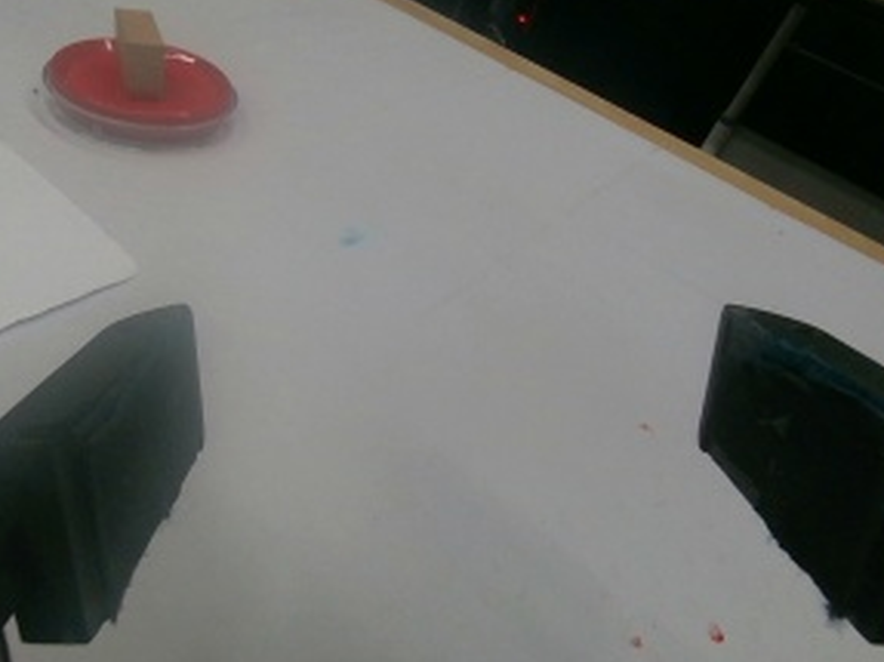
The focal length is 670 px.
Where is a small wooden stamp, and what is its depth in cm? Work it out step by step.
Position in the image: (137, 50)
Opposite edges: (140, 10), (140, 96)
Apparent size = 96 − 10 = 86 px
Physical size ≈ 3.7 cm
Distance from the camera = focal length × physical size / apparent size = 670 × 3.7 / 86 = 28.8 cm
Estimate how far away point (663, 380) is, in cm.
25.7
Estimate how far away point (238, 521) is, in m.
0.166
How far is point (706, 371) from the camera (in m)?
0.270
